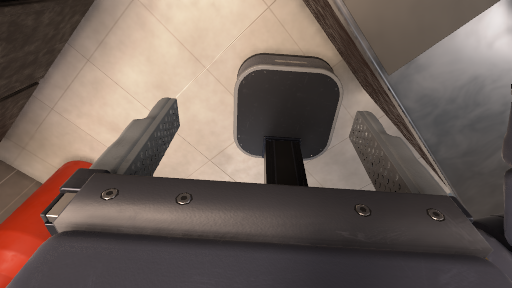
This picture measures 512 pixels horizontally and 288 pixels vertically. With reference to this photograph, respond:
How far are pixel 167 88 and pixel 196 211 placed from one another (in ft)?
4.653

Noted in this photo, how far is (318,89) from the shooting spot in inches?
42.82

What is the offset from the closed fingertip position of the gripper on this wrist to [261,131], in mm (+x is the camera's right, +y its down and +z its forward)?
(20, -43, 1050)

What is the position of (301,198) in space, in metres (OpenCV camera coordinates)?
(0.013, 0.016, 0.074)

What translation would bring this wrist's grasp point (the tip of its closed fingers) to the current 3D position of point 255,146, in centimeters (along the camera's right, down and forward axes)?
(-0.9, 2.9, 109.9)

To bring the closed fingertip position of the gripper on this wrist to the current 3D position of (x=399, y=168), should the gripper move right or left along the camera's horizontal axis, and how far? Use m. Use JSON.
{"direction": "right", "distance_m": 0.056}

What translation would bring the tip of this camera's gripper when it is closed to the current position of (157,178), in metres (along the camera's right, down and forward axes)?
(-0.036, 0.027, -0.085)

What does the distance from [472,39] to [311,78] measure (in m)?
0.698

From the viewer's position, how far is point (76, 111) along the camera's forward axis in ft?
4.806

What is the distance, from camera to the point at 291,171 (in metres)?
1.031

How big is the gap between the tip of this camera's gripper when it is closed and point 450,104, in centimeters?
43.3

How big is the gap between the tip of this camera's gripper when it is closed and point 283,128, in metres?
1.046

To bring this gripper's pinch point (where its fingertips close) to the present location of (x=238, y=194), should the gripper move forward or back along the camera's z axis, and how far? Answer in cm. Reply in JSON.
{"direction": "back", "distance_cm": 8.9}

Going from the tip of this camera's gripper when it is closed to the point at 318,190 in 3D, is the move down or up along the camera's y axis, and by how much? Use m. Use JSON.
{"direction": "down", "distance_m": 0.031}

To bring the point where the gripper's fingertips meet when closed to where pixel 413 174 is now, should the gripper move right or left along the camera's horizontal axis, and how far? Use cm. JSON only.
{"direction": "right", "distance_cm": 5.9}

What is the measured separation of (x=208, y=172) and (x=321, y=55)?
997mm

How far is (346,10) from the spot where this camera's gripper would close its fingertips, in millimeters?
293

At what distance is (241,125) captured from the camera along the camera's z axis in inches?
47.14

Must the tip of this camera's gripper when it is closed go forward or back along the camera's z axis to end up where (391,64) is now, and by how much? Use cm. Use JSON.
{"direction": "forward", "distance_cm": 23.6}

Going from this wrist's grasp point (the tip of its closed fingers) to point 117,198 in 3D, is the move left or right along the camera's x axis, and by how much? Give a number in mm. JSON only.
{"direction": "left", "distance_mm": 44}
